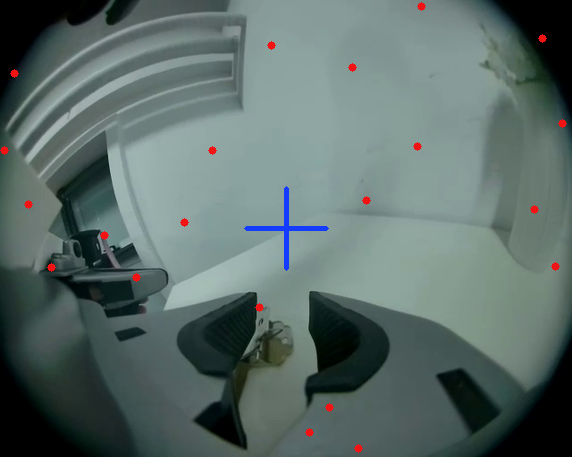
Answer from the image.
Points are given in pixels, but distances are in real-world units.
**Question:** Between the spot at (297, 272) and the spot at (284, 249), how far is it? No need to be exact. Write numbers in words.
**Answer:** Eleven centimetres.

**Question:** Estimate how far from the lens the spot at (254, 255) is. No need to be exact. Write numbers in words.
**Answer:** Thirty-seven centimetres.

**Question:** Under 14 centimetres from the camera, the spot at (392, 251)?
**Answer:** No.

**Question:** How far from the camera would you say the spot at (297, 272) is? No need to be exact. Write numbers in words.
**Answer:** Twenty-six centimetres.

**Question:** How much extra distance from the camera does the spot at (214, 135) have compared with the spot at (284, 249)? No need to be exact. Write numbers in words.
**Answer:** Forty-four centimetres.

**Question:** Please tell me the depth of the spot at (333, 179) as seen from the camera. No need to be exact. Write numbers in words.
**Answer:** Forty-seven centimetres.

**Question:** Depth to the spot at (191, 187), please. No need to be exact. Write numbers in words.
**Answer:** Seventy-nine centimetres.

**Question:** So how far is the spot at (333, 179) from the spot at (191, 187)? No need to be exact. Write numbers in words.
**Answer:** Eighty-eight centimetres.

